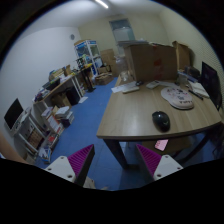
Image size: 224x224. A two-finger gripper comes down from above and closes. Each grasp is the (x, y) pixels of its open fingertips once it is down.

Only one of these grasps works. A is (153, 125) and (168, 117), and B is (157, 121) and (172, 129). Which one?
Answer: A

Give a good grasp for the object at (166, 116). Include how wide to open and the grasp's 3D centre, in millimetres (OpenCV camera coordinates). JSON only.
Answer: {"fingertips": [[153, 127], [171, 120]], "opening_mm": 89, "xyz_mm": [203, 48, 304]}

